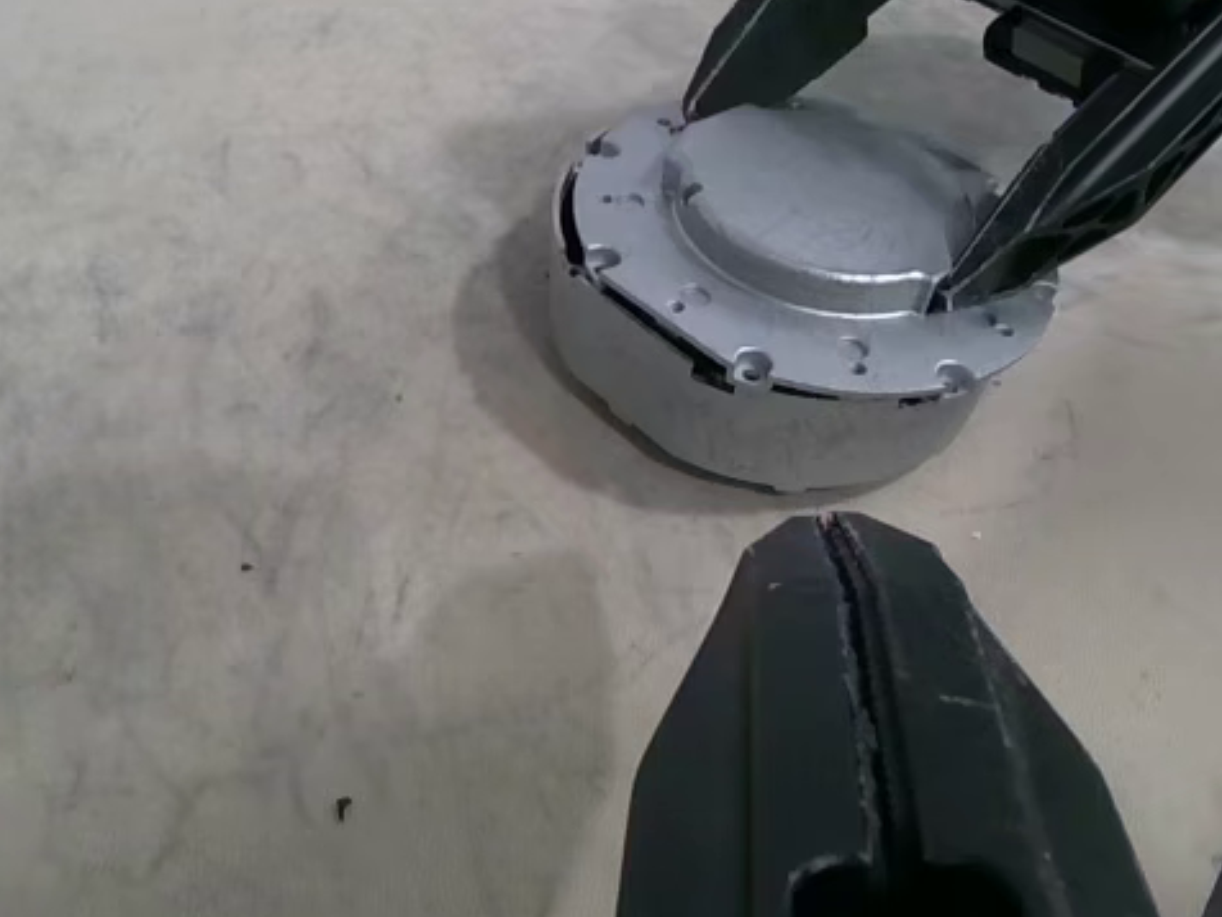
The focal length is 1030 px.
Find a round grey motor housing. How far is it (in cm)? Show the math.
Position in the image: (753, 255)
Edge pixels: (553, 296), (1051, 296)
Span in pixels = 1051 − 553 = 498 px
Real span ≈ 9.4 cm
Distance = focal length × real span / span in pixels = 1030 × 9.4 / 498 = 19.4 cm
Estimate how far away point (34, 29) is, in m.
0.254
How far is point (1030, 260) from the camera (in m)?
0.187
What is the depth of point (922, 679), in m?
0.068
